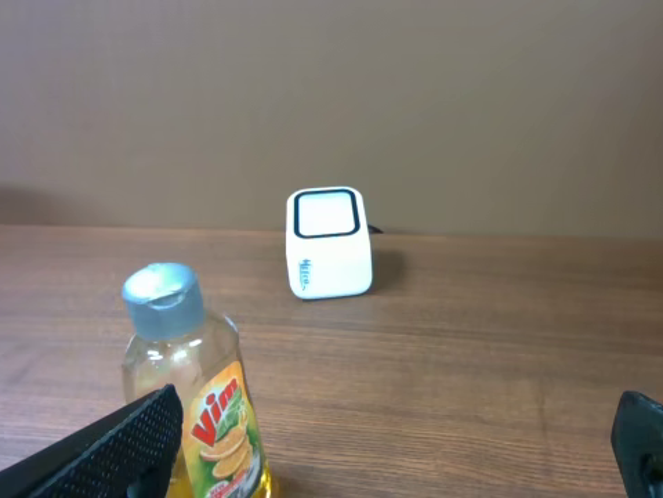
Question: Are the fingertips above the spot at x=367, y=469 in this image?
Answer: yes

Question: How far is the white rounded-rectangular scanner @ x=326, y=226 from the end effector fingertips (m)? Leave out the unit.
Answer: 0.416

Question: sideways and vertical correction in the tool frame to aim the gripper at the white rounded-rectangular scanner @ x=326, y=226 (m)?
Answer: 0.081 to the left, then 0.114 down

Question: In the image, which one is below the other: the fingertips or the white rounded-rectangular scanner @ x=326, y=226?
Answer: the fingertips

